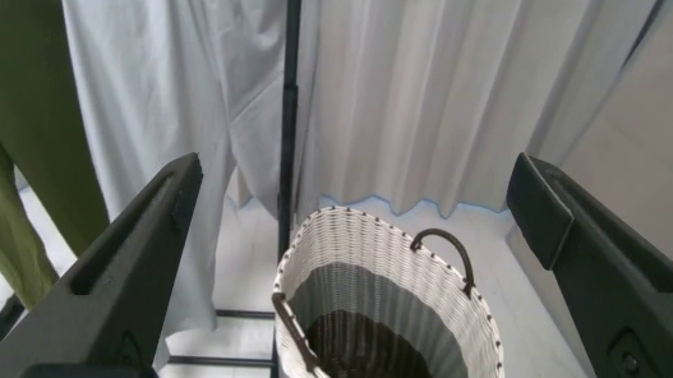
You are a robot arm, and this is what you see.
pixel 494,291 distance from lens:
1.38 meters.
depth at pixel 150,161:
0.59 meters.
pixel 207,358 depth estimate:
1.05 meters.
